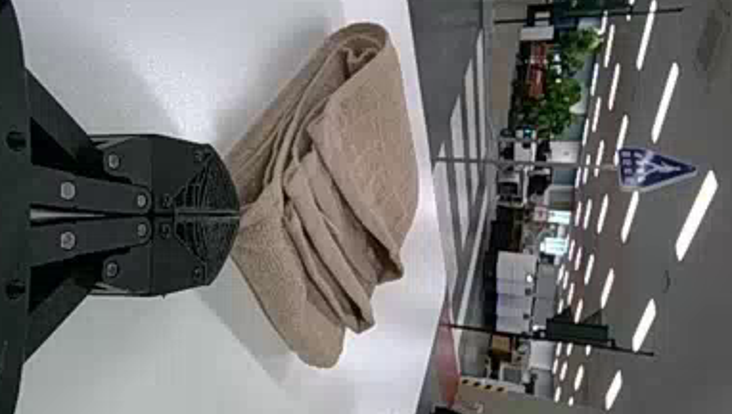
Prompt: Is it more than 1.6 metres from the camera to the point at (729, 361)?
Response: Yes.

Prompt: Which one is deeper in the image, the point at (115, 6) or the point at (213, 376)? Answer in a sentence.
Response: Comparing the point at (115, 6) and the point at (213, 376), the more distant object is the point at (213, 376).

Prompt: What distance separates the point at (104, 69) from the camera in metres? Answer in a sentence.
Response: Judging by eye, the point at (104, 69) is 0.21 metres from the camera.

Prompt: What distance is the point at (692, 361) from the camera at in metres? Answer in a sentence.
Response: The camera is separated from the point at (692, 361) by 3.90 metres.

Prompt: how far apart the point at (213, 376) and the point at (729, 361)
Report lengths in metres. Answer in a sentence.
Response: The distance separating the point at (213, 376) and the point at (729, 361) is roughly 4.40 metres.

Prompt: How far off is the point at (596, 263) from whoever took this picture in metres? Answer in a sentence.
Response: From the viewpoint of this photo, the point at (596, 263) is 7.90 metres away.

